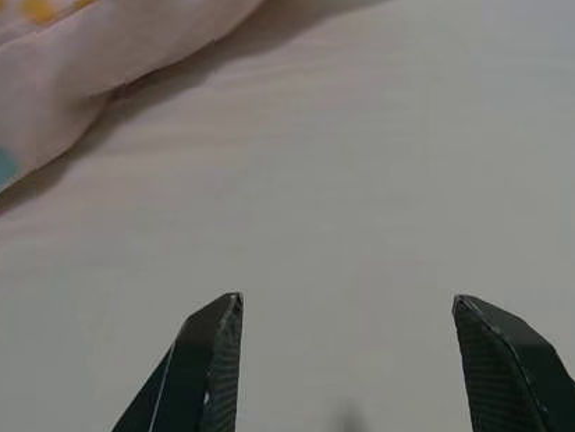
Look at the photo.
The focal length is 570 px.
- Judge whether the spot at pixel (319, 177) lies more than 400 millimetres away from the camera. Format: JSON
- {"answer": false}
- Let me check the distance from the spot at pixel (102, 103) to the spot at pixel (263, 131). In millimetres, please. Format: JSON
- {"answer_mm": 79}
- Say the depth of the spot at pixel (263, 131). In millimetres, please. Format: JSON
- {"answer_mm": 281}
- Tell me the distance between the spot at pixel (93, 66) and the spot at pixel (117, 194). In millimetres, please. Format: JSON
- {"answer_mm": 54}
